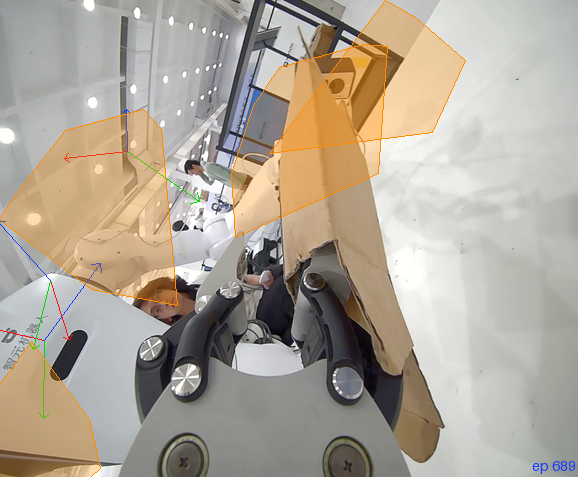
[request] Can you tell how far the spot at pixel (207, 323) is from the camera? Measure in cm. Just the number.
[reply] 7.6
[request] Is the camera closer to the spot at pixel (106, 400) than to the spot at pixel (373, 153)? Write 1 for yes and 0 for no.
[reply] 1
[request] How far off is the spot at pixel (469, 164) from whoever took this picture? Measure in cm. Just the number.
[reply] 24.4
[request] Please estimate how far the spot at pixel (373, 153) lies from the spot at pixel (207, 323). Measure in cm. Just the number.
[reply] 48.3
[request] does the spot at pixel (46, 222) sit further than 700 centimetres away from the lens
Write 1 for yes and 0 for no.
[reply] 0
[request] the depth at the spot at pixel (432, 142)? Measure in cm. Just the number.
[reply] 30.7
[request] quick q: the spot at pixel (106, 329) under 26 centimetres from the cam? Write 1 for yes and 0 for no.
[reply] 0
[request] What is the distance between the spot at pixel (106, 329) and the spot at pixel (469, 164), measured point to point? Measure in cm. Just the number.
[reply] 56.2
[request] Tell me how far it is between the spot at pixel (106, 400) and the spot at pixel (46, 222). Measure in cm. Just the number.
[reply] 419.4
